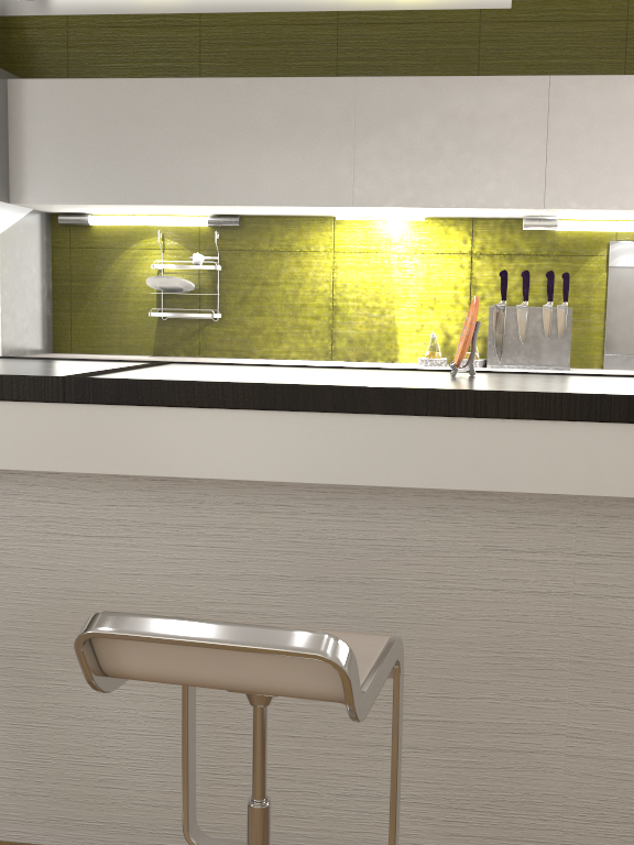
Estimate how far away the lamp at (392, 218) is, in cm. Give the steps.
Edges: (335, 218), (425, 218)
Real size: about 33.6 cm
Apparent size = 425 - 335 = 90 px
Focal length: about 980 px
Distance = focal length * real size / apparent size = 980 * 33.6 / 90 = 365.9 cm
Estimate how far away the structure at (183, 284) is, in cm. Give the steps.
Edges: (160, 230), (160, 319)
Real size: about 33.7 cm
Apparent size = 319 - 230 = 89 px
Distance = focal length * real size / apparent size = 980 * 33.7 / 89 = 371.1 cm
